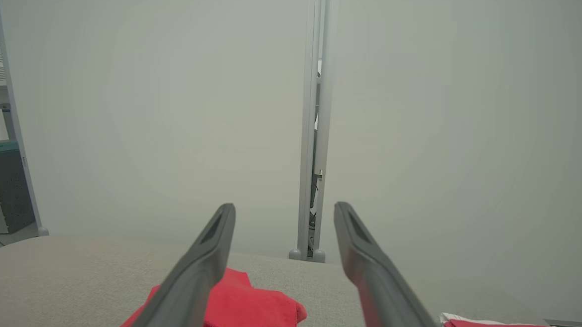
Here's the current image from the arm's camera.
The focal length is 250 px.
With pixel column 341, row 314 set to zero depth, pixel column 233, row 12 sits at 358mm.
The straight-line distance between pixel column 368, row 196 and the jersey @ column 256, row 308 is 575mm.
Of the jersey @ column 256, row 308 and pixel column 103, row 60, the one in front from the camera's view is the jersey @ column 256, row 308.
From the lens, pixel column 237, row 155 is about 732mm away.
From the viewpoint of this photo, pixel column 549, row 313 is 694mm away.
Along the camera's viewing axis, pixel column 368, row 196 is 720mm out.
In camera coordinates, pixel column 69, row 116 has a depth of 758mm.
A straight line from pixel column 549, row 313 to pixel column 103, row 60 would be 1545mm long.
